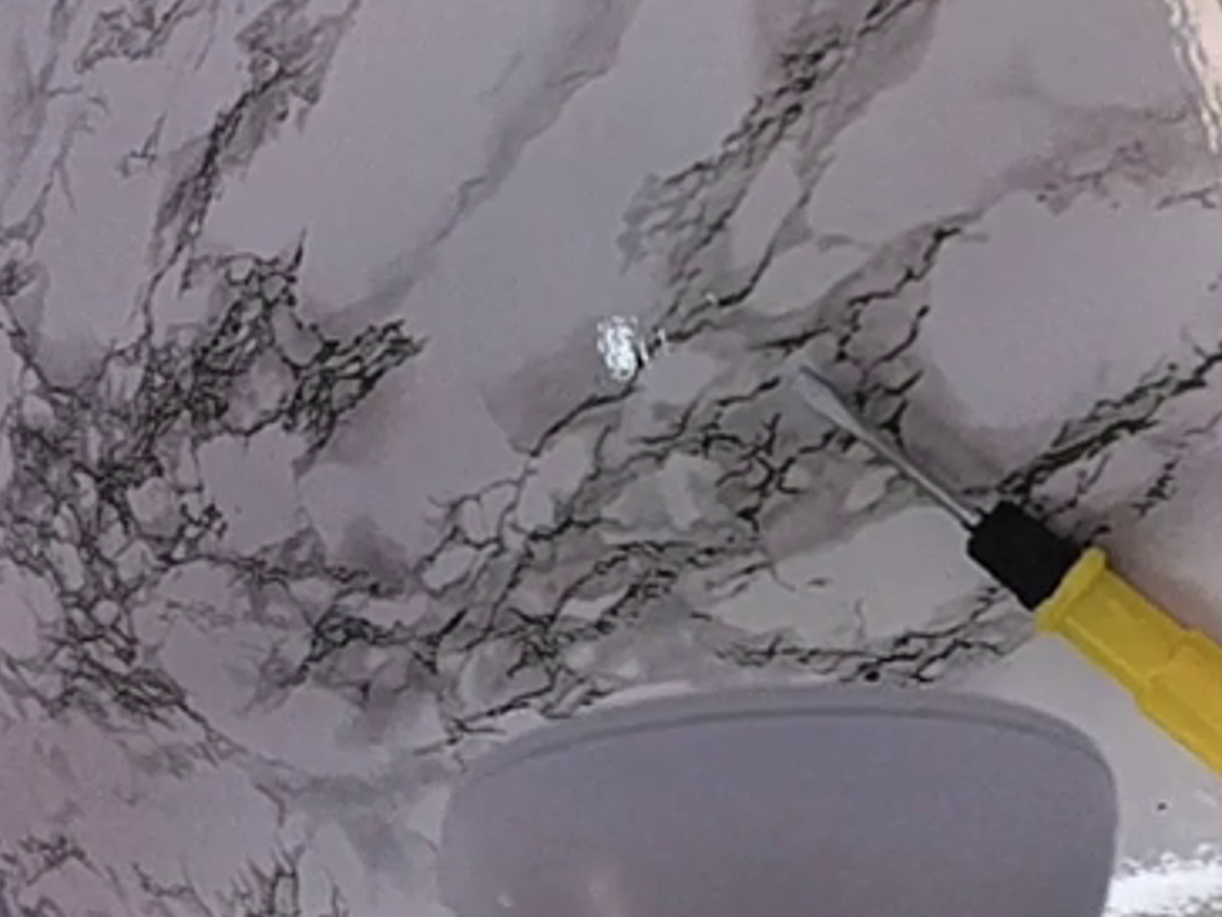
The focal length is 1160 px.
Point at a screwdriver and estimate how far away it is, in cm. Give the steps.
Location: (1213, 707)
Endpoints: (1062, 635), (1113, 572)
Size in the image = √((1113 − 1062)² + (635 − 572)²) = 81 px
True size ≈ 1.5 cm
Distance from the camera = focal length × true size ÷ size in the image = 1160 × 1.5 ÷ 81 = 21.5 cm
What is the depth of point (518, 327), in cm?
28.3
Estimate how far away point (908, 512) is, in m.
0.24
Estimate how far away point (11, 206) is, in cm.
41.9
